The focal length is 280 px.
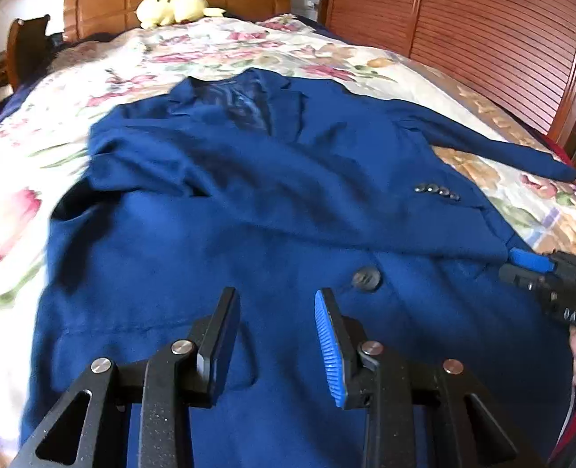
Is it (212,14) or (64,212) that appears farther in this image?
(212,14)

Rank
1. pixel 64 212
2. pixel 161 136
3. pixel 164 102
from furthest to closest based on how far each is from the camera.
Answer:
pixel 164 102
pixel 161 136
pixel 64 212

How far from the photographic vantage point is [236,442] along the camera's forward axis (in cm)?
10.3

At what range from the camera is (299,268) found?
0.595 feet

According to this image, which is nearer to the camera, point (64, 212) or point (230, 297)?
point (230, 297)

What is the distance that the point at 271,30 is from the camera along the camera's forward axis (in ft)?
3.18

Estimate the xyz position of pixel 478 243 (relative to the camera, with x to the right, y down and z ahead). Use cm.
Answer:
(16.8, 0.9, 20.1)

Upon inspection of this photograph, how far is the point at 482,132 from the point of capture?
427 millimetres

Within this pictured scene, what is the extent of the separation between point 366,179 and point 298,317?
0.16 meters

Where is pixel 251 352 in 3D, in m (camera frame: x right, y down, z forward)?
(-0.019, 0.064, 0.138)

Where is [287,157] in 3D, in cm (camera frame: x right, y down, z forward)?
(0.0, -7.5, 26.4)

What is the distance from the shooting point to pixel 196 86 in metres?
0.39

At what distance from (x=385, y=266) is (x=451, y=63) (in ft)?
3.01

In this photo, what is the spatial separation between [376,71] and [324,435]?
0.72m

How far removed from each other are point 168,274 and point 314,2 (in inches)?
78.66

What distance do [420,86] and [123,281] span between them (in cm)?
66.9

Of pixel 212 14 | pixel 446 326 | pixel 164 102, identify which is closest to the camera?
pixel 446 326

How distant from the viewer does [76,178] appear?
240mm

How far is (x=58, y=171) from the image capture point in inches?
9.69

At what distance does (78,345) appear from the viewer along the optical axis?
118mm

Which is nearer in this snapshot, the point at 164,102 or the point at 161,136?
the point at 161,136

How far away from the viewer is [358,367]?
7.3 cm

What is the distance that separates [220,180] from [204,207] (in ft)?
0.08
